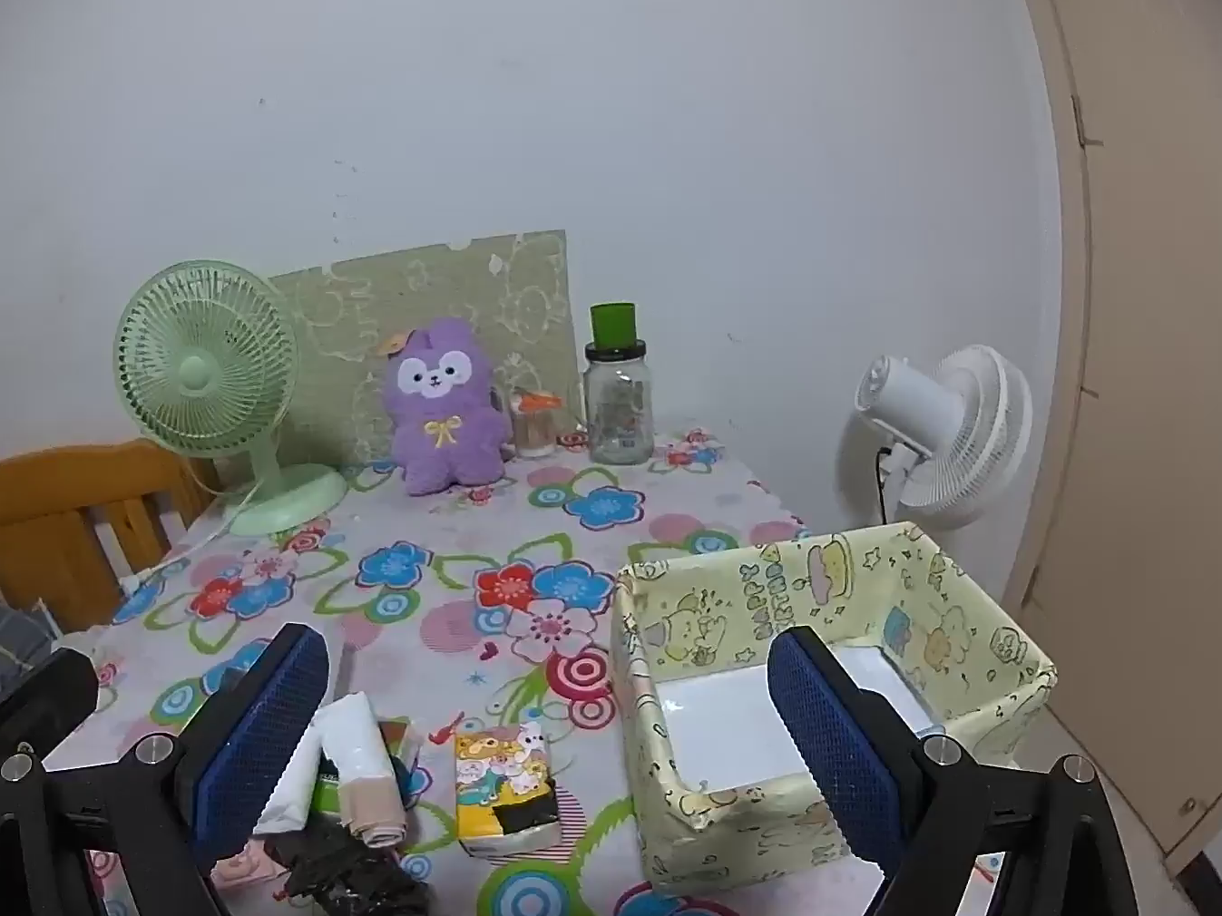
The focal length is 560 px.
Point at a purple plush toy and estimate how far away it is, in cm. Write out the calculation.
Pixel: (452, 432)
Edge pixels: (388, 413), (490, 397)
Apparent size = √((490 − 388)² + (413 − 397)²) = 103 px
Actual size ≈ 12.6 cm
Depth = focal length × actual size ÷ apparent size = 560 × 12.6 ÷ 103 = 68.5 cm
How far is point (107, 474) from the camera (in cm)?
68.2
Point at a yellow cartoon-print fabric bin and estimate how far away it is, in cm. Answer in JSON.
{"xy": [885, 588], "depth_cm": 30.4}
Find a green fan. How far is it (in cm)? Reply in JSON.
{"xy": [205, 354], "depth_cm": 47.1}
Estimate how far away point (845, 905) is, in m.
0.174
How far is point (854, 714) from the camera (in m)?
0.071
